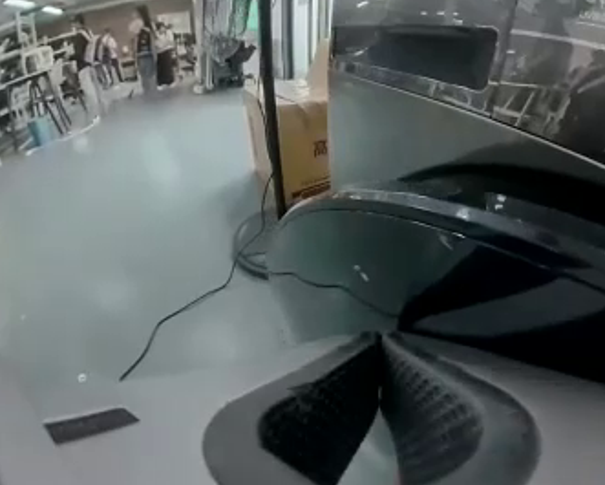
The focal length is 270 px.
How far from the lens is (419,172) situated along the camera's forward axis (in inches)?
6.82

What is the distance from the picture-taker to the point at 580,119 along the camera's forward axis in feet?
0.211

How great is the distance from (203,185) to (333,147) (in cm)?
148.4

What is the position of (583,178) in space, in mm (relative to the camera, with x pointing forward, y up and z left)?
(72, 22, -111)

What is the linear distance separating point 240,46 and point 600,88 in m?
4.164

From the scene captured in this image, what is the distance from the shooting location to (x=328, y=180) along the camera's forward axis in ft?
4.398

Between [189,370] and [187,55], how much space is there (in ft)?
18.493

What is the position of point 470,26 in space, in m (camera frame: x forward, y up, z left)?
(0.093, 0.106, -0.078)

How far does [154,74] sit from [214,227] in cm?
503.9

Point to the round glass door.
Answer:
(523, 257)

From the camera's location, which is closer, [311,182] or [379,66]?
[379,66]

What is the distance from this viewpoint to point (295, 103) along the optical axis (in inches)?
41.27

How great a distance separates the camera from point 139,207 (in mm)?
1529

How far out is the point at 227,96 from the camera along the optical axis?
3.400 metres

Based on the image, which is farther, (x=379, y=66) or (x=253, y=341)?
(x=253, y=341)

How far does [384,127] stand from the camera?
0.636 feet

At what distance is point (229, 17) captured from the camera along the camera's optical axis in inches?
99.28

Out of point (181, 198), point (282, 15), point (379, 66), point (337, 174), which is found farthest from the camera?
point (282, 15)
